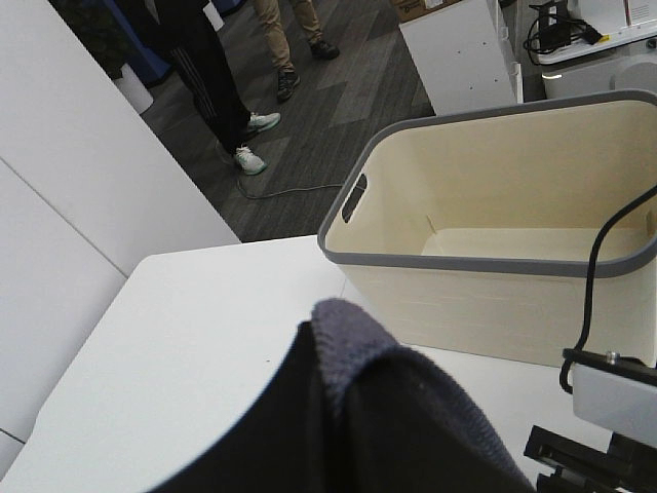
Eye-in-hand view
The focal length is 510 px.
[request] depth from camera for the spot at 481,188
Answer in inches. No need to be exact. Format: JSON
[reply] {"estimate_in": 29}
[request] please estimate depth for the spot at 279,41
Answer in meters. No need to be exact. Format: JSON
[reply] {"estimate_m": 3.20}
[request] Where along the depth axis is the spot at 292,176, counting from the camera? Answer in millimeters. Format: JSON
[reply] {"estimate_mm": 2470}
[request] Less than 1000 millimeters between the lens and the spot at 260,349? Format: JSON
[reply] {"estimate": true}
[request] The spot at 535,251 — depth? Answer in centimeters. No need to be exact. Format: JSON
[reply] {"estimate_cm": 72}
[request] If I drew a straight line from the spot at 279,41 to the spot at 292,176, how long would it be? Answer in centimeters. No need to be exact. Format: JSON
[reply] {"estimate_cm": 118}
